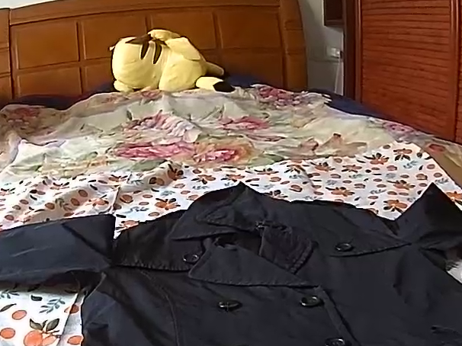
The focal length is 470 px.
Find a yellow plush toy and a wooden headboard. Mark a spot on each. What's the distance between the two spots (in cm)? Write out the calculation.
Yellow plush toy: at (158, 61), depth ≈ 174.5 cm
Wooden headboard: at (52, 47), depth ≈ 184.5 cm
Difference in the image plane ≈ 48.5 cm
Depth difference = 184.5 - 174.5 = 10.0 cm
Straight-line distance = √(difference in the image plane² + depth difference²) = √(48.5² + 10.0²) = 49.5 cm
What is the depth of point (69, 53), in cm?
186.0
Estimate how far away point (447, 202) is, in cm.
64.0
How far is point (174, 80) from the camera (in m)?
1.75
